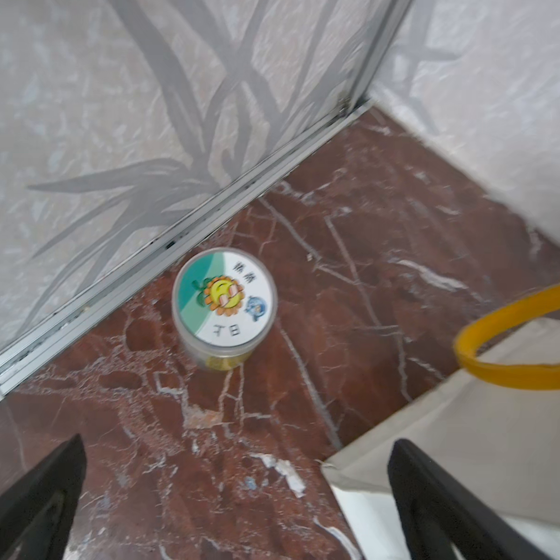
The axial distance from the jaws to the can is 15.4 cm.
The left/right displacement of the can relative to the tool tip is 0.9 cm to the left.
